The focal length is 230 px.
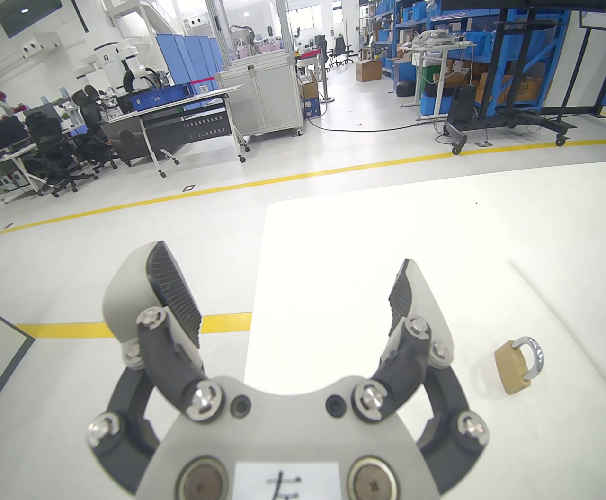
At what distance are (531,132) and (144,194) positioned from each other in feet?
12.399

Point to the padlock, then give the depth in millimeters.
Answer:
[514,373], 201 millimeters

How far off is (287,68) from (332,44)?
3.752 m

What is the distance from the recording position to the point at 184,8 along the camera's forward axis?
4029mm

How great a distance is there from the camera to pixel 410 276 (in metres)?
0.107

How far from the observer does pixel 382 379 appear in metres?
0.069

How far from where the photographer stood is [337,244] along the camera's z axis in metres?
0.390

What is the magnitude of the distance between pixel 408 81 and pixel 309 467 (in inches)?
180.43

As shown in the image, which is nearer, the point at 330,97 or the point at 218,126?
the point at 218,126

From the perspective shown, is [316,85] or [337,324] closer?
[337,324]

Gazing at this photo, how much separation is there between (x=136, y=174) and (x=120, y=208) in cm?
79.2

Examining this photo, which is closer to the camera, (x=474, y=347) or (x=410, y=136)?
(x=474, y=347)

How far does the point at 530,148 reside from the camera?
5.801 feet

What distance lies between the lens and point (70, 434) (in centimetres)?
77.5

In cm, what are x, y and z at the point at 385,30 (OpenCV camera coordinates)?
(171.4, -415.0, 399.2)

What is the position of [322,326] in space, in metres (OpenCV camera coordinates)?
(0.036, 0.100, 0.296)

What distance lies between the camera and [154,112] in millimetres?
2135

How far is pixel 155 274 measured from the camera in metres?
0.092
